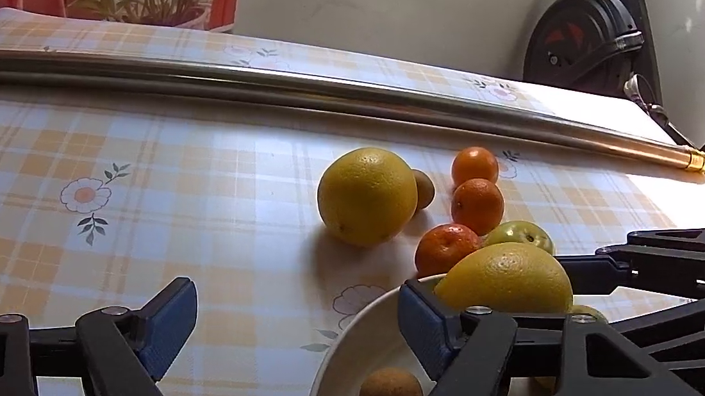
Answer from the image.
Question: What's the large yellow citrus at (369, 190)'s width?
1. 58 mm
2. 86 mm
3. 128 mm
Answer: 1

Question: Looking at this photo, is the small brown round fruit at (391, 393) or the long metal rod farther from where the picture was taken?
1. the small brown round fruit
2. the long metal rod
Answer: 2

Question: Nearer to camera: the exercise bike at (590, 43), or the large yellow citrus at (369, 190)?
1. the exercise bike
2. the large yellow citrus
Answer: 2

